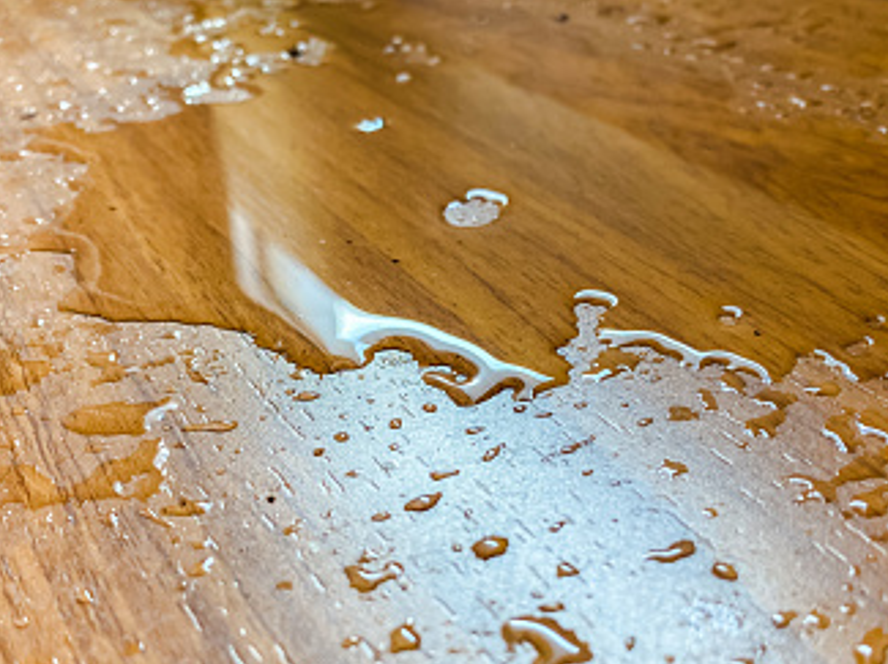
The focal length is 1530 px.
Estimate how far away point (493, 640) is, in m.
0.250
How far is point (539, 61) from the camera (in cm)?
42.2
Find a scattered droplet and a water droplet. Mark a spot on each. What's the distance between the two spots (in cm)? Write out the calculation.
Scattered droplet: pixel (547, 643), depth ≈ 24.9 cm
Water droplet: pixel (113, 419), depth ≈ 29.3 cm
Offset across the image ≈ 8.8 cm
Depth offset = 29.3 − 24.9 = 4.4 cm
Straight-line distance = √(offset across the image² + depth offset²) = √(8.8² + 4.4²) = 9.8 cm
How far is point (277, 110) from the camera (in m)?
0.401
